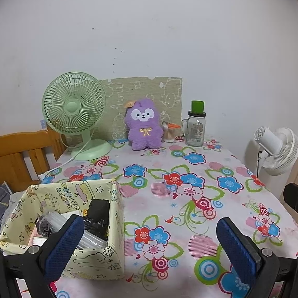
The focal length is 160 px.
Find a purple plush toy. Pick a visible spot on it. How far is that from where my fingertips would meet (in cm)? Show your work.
Where the fingertips would meet: at (149, 212), depth ≈ 13.1 cm
Purple plush toy: at (144, 128), depth ≈ 59.5 cm
Forward = object depth − fingertip depth = 59.5 − 13.1 = 46.4 cm
Right of the fingertips ≈ -1.8 cm
Down from the fingertips ≈ -19.5 cm
Distance = √(forward² + right² + down²) = √(46.4² + (-1.8)² + (-19.5)²) = 50.4 cm
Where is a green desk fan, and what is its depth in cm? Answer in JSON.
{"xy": [74, 111], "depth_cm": 42.8}
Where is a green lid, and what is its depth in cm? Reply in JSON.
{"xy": [197, 106], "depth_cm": 56.6}
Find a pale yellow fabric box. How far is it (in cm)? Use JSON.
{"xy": [74, 197], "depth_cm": 28.6}
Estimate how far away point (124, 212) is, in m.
0.343
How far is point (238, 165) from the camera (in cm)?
50.3
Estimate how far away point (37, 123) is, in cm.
61.8
